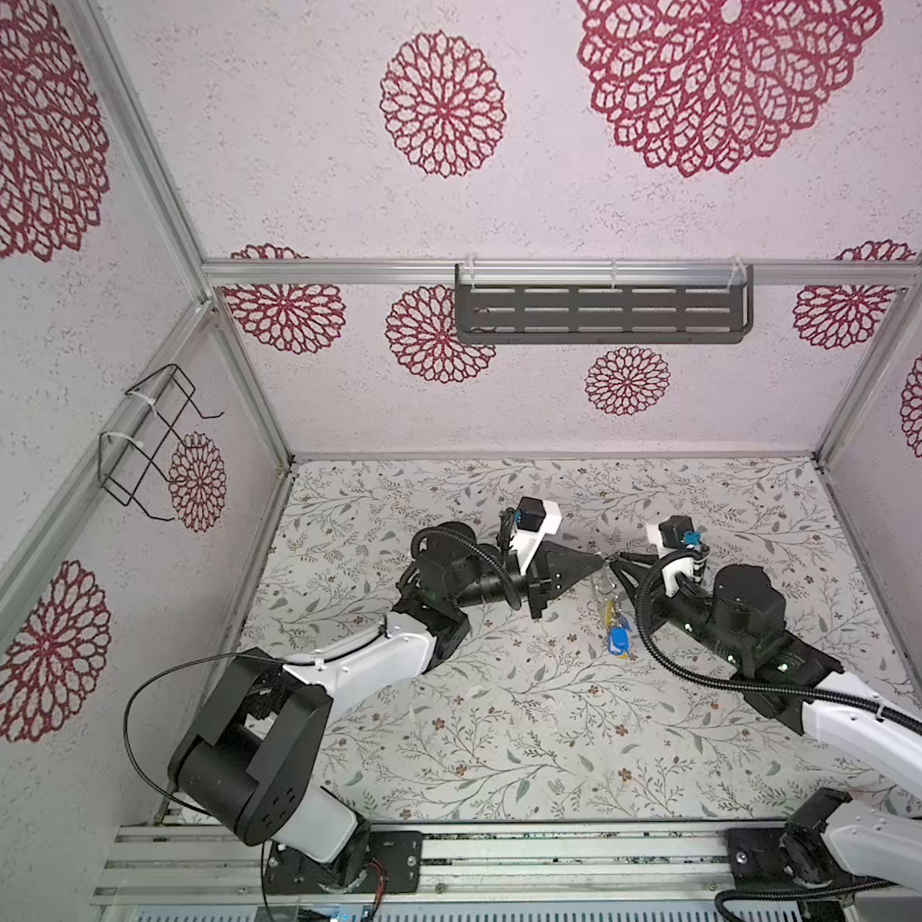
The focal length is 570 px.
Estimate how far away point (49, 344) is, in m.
0.67
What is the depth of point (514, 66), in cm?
74.7
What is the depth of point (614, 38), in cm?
72.8
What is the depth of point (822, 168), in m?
0.84
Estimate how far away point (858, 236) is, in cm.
92.6
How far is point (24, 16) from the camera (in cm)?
63.5
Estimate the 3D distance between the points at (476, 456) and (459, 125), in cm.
61.7
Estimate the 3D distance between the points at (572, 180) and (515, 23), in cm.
20.1
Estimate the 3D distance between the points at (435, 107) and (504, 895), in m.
1.05
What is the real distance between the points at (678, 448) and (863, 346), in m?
0.40
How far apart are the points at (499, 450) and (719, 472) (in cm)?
47.5
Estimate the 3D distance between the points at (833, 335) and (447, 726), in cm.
97.2
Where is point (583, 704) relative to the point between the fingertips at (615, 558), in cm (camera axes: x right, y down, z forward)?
-3.1, 23.9, 12.8
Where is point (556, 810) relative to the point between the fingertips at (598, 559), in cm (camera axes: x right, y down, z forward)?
-5.1, 35.5, 5.8
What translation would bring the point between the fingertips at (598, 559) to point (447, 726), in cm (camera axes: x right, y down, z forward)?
-21.4, 26.6, 13.4
